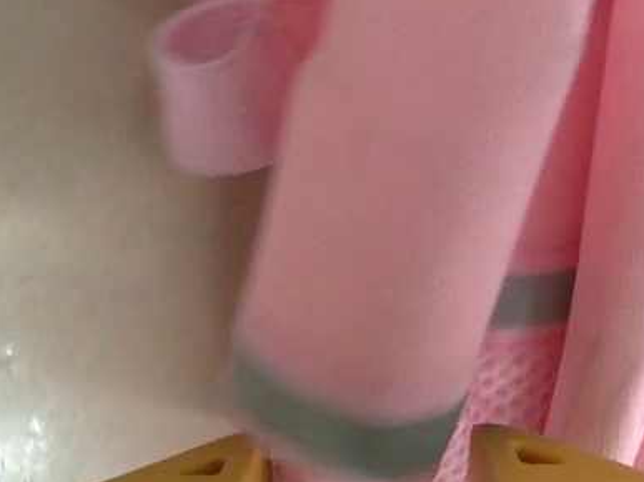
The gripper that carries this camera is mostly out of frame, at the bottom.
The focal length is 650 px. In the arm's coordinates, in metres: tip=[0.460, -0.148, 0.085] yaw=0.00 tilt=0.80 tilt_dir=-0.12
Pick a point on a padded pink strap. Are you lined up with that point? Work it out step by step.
Padded pink strap: pixel (450, 123)
Spot straight below the gripper: (141, 275)
Offset right in the image ≈ 0.007 m
Offset up in the image ≈ 0.051 m
Image right, in the arm's axes = (cos(yaw), sin(yaw)) = (cos(0.00), sin(0.00)) = (1.000, 0.000)
Image up, in the arm's axes = (-sin(yaw), cos(yaw)) = (0.000, 1.000)
Move = offset right × image right + offset up × image up = 0.007 × (1.000, 0.000) + 0.051 × (0.000, 1.000) = (0.007, 0.051) m
Target = tip + move = (0.460, -0.148) + (0.007, 0.051) = (0.467, -0.097) m
Length of the move = √(0.007² + 0.051²) = 0.051 m
Lined up (within 0.02 m)? 0.051 ≥ 0.02, so no
